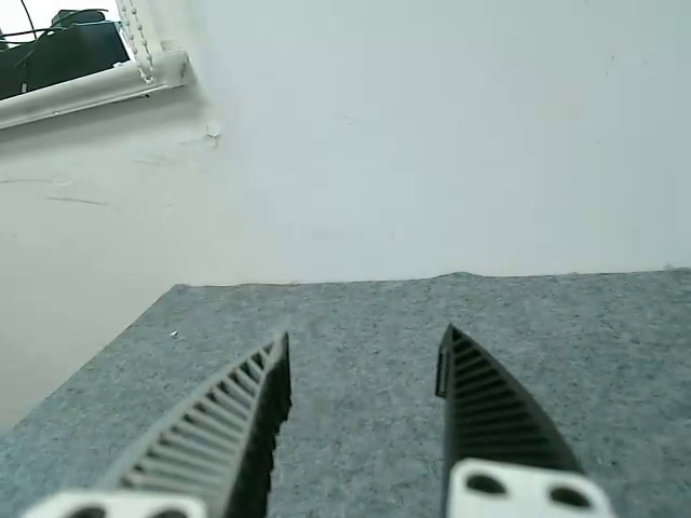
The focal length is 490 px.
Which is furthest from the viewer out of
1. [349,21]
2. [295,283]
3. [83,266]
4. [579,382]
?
[83,266]

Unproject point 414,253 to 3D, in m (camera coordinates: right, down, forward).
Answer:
(0.073, -0.008, 0.508)

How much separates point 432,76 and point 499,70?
0.180ft

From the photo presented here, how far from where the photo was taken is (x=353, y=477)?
314 millimetres

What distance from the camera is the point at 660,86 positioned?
37.7 cm

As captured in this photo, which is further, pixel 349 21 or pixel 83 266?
pixel 83 266

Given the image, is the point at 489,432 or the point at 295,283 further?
the point at 295,283

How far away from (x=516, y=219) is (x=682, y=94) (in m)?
0.16

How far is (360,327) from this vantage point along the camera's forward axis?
0.47 m

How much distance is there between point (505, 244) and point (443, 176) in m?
0.09

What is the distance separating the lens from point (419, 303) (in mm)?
480

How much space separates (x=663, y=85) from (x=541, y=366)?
9.29 inches

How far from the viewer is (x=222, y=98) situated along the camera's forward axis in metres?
0.48

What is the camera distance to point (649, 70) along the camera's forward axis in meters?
0.37

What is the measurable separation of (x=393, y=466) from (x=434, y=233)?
0.808ft

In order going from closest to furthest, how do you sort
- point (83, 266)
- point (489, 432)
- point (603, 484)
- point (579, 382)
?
point (489, 432), point (603, 484), point (579, 382), point (83, 266)

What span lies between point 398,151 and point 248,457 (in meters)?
0.41

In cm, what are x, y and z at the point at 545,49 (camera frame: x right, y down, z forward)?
(16.0, -16.7, 38.7)

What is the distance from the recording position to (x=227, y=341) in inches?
19.47

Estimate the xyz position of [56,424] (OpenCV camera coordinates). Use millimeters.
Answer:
(-253, 145, 431)

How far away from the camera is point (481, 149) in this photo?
0.44 m

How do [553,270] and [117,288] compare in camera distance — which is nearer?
[553,270]

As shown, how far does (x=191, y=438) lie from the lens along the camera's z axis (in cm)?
8.8
